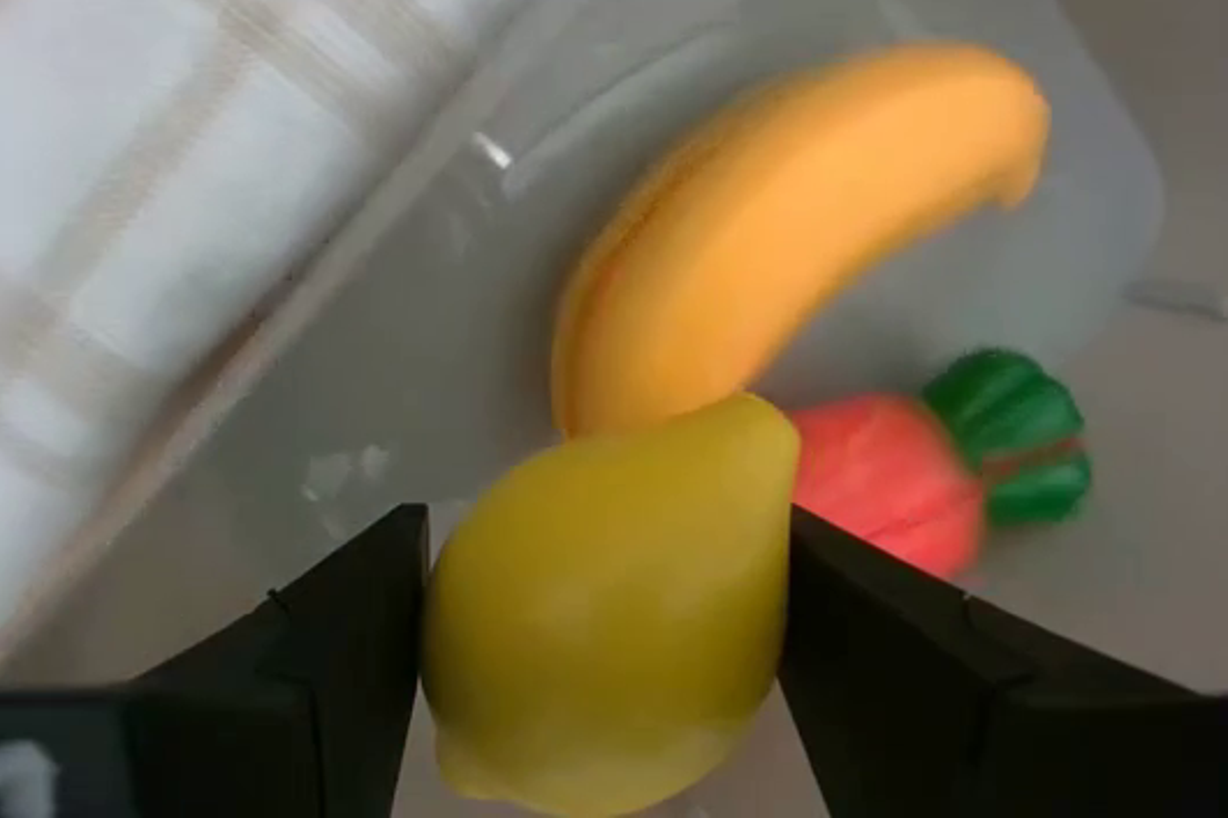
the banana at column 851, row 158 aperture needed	33 millimeters
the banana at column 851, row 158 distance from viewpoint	105 millimeters
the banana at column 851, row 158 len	82 millimeters
